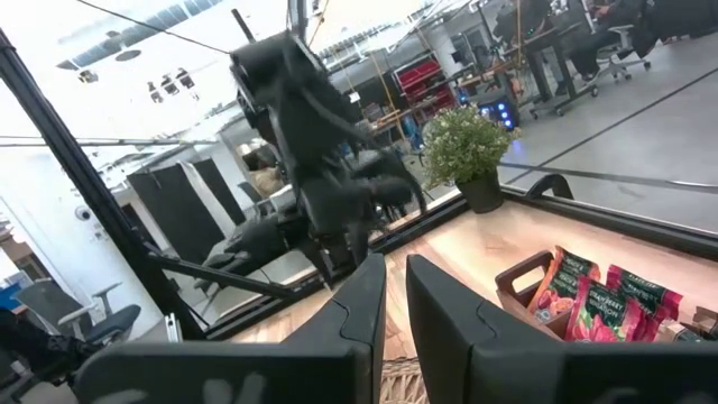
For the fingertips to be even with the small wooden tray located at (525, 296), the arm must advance 0.251 metres.
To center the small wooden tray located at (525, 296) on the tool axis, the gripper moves 0.174 metres to the right and 0.184 metres down.
